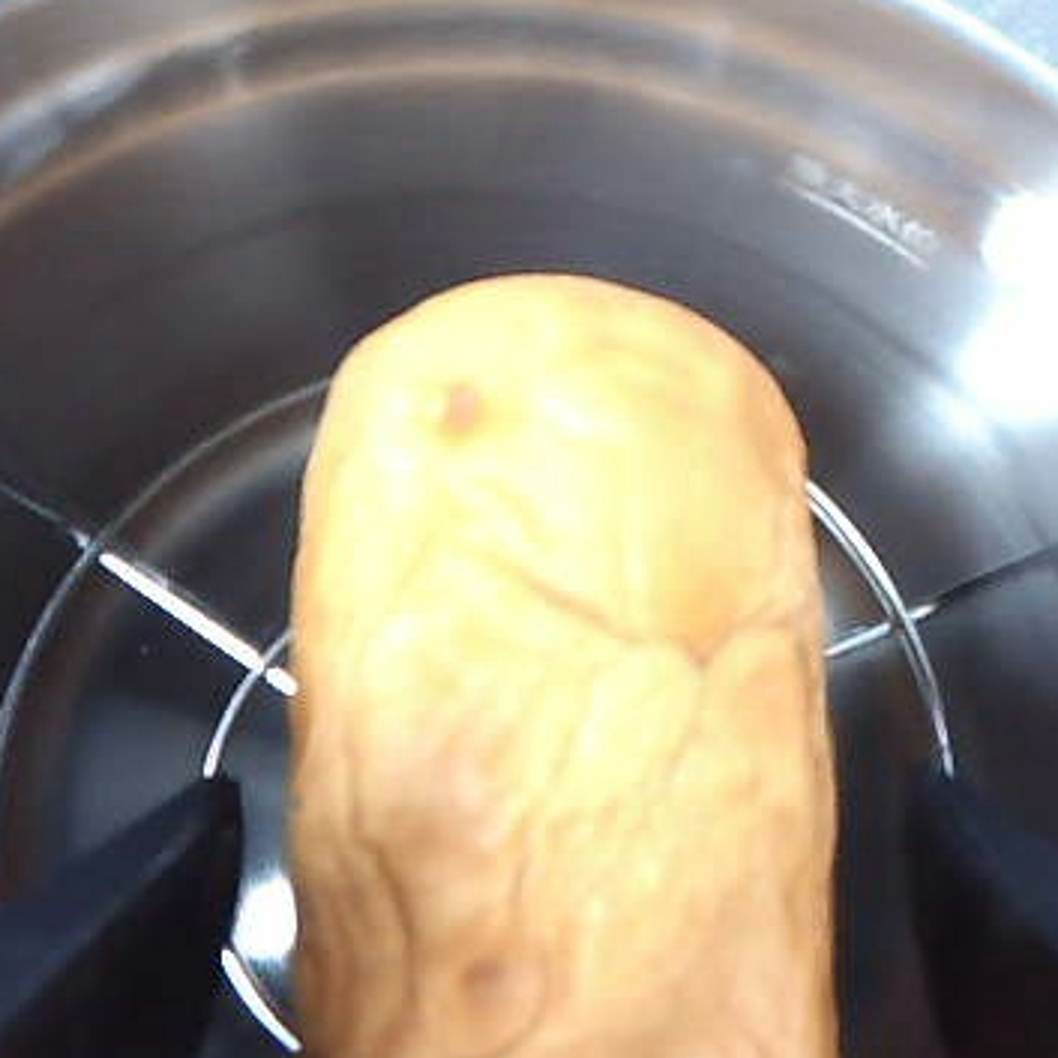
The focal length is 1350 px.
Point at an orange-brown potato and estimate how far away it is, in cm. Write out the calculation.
Pixel: (564, 738)
Opposite edges: (295, 743), (831, 743)
Size in the image = 831 - 295 = 536 px
Actual size: about 4.4 cm
Distance from the camera = focal length * actual size / size in the image = 1350 * 4.4 / 536 = 11.1 cm
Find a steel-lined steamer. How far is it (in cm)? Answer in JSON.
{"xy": [1026, 169], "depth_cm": 11.2}
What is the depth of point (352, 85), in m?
0.124
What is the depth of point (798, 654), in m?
0.112
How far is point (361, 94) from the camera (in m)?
0.125
